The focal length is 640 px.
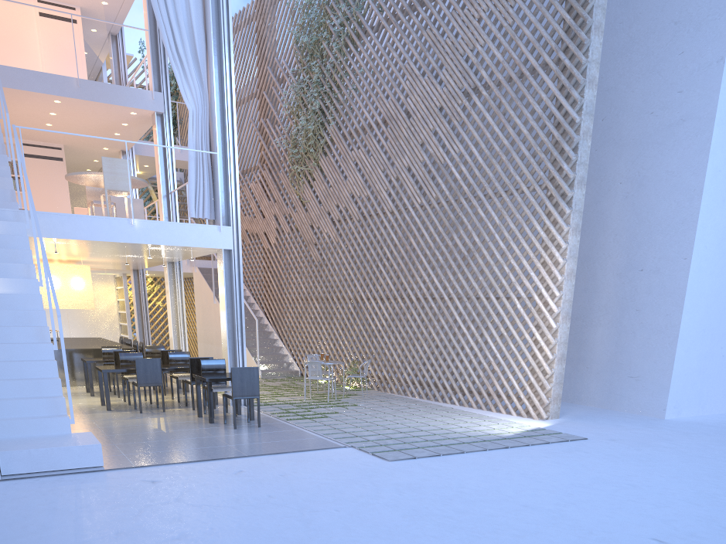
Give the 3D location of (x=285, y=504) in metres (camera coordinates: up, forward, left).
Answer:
(-0.94, 2.59, 0.33)

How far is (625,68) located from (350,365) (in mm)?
3392

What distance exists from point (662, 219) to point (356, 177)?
295cm

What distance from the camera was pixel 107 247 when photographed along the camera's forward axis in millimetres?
5543

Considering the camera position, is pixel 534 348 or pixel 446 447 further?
pixel 534 348

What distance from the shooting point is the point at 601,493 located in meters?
2.84

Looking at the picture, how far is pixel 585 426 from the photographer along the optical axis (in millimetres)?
4690

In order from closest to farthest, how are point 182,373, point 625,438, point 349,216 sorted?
point 625,438, point 182,373, point 349,216

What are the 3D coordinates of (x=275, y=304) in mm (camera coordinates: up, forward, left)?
(-404, 8497, 1102)

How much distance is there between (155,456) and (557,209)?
3366 mm

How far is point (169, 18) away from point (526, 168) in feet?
9.05

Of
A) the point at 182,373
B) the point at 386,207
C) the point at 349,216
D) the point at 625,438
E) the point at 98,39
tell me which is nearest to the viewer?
the point at 625,438

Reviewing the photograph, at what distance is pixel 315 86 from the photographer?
25.6 ft

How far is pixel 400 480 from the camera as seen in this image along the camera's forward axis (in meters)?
3.03

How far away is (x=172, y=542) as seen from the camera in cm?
209

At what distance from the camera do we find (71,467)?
122 inches

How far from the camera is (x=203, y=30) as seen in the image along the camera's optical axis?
5.61 metres

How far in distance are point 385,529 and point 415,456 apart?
50.7 inches

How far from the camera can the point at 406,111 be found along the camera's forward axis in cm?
665

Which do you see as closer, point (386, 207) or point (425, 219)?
point (425, 219)

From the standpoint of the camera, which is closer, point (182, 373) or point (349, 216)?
point (182, 373)

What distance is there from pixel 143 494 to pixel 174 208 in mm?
4771

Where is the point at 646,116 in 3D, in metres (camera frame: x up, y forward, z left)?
(1.11, 5.76, -2.20)
